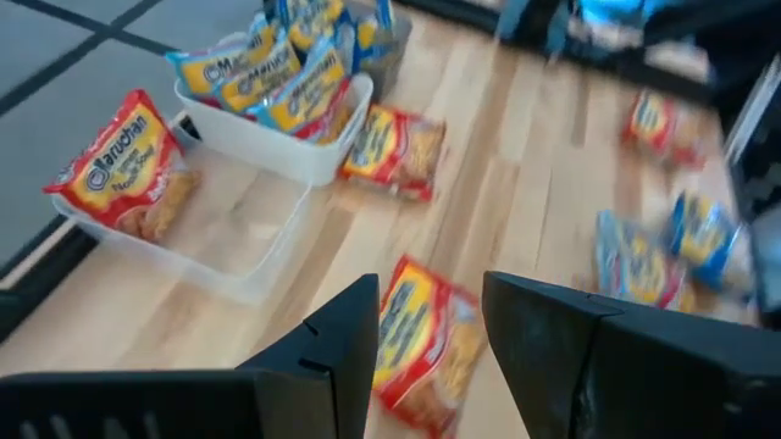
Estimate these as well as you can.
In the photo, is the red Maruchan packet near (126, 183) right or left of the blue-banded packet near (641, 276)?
Left
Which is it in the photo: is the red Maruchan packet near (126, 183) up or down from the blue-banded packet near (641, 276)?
Up
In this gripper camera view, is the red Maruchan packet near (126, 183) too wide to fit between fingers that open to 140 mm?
No
